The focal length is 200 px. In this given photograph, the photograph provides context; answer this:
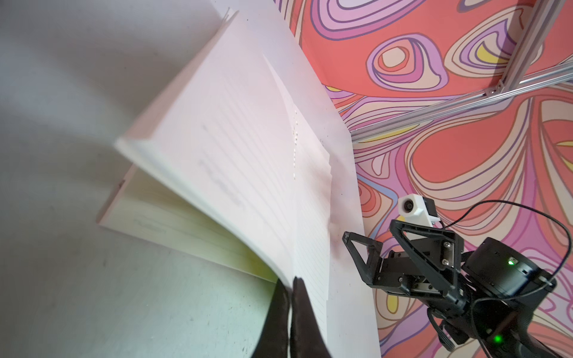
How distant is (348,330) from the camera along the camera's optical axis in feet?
1.170

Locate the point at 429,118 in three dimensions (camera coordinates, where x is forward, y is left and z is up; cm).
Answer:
(68.2, -48.4, 18.5)

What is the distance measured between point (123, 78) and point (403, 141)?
78.1cm

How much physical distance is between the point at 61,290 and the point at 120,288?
2.2 cm

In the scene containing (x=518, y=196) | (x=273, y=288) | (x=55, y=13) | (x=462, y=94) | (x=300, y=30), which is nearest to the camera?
(x=55, y=13)

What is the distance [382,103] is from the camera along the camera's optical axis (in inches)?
26.06

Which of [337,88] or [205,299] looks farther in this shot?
[337,88]

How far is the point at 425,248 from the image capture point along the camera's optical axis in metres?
0.244

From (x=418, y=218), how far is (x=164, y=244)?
1.116 feet

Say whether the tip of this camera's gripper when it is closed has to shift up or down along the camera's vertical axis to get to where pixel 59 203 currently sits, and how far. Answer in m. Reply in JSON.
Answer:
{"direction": "up", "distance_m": 0.039}

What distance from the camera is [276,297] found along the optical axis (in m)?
0.079

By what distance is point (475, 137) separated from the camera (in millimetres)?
602

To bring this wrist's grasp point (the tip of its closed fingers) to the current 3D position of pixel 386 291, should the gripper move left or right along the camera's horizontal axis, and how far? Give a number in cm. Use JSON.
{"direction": "right", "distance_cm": 14.7}

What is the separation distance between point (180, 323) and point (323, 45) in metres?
0.535

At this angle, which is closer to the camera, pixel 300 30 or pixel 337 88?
pixel 300 30

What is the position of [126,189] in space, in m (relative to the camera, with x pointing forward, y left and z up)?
(0.112, 0.090, -0.007)

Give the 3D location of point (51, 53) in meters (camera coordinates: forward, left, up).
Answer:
(0.097, 0.115, 0.056)

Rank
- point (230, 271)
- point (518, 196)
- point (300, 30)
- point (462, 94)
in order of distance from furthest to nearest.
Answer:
point (462, 94) > point (518, 196) > point (300, 30) > point (230, 271)

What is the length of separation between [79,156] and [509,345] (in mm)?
440

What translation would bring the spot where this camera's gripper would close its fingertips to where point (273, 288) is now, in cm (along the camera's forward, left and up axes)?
(10.6, 1.4, -5.5)

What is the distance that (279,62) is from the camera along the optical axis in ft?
1.061

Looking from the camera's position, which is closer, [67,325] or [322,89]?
[67,325]

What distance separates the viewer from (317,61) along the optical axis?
51.1 cm

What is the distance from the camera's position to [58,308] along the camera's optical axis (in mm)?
84

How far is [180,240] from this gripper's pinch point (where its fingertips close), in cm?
8.1

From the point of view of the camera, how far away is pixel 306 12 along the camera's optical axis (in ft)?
1.346

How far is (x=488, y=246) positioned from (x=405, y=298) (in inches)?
15.20
